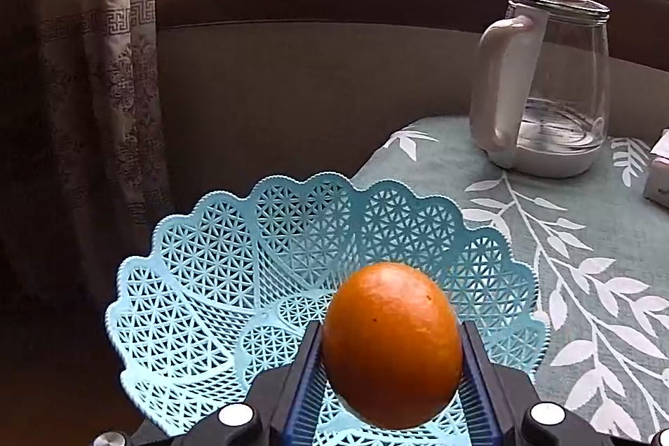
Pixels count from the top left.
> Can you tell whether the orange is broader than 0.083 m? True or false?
False
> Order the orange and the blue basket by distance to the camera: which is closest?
The orange
